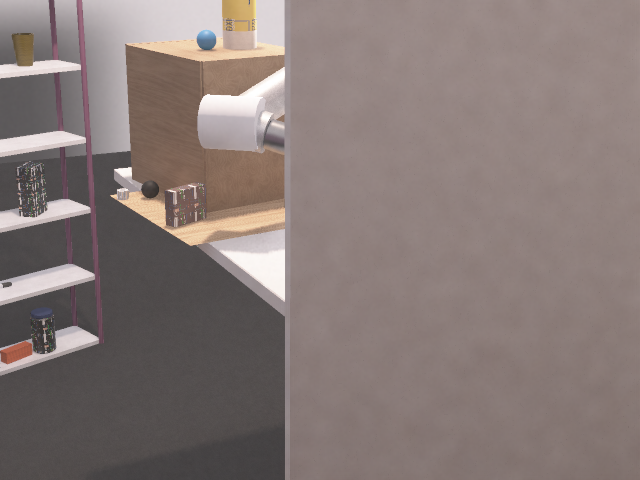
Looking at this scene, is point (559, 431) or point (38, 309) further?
point (38, 309)

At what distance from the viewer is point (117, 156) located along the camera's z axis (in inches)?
255.81

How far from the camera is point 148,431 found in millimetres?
2990

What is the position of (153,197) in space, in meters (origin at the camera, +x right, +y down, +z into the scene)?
(-0.372, -0.095, 2.174)

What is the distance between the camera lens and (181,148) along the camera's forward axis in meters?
2.110

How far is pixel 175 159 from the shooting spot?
7.025 feet

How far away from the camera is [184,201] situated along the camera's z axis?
1977 mm

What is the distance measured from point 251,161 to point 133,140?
0.352 meters

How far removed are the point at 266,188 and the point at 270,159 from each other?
65 mm

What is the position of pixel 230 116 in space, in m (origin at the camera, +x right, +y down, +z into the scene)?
(-0.169, -0.233, 1.836)

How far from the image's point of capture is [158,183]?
223.0 cm

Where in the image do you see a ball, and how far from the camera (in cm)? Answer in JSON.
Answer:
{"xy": [206, 39], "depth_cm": 212.7}

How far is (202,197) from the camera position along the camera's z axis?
6.609 ft

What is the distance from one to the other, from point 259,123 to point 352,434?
0.605 metres

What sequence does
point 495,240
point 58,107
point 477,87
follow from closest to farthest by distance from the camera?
point 477,87, point 495,240, point 58,107

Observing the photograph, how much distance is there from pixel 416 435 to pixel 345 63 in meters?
0.694

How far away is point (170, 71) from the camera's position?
2088 mm

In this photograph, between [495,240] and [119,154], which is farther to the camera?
[119,154]
